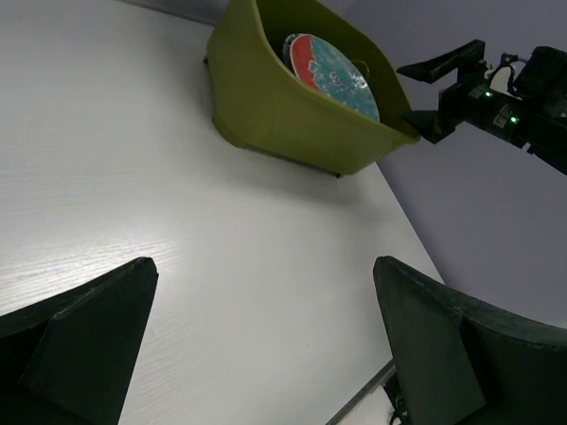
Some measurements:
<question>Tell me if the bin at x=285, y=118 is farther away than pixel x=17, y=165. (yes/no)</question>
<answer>Yes</answer>
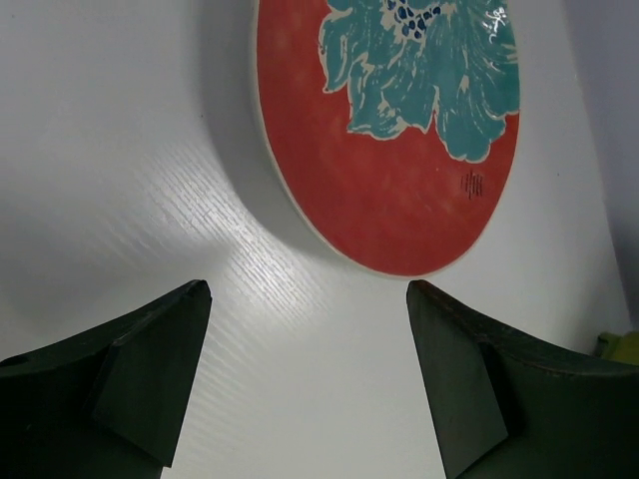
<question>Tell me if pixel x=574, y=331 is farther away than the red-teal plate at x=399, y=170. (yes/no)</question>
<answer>Yes</answer>
